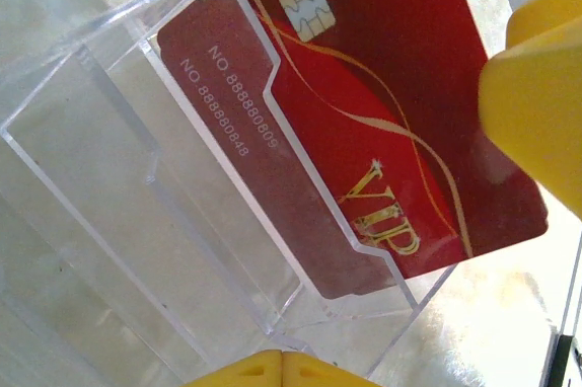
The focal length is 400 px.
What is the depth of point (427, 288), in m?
0.224
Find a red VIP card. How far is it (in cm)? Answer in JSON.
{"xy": [373, 82], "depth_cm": 8.6}
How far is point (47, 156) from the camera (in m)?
0.108
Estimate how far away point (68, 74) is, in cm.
11.3
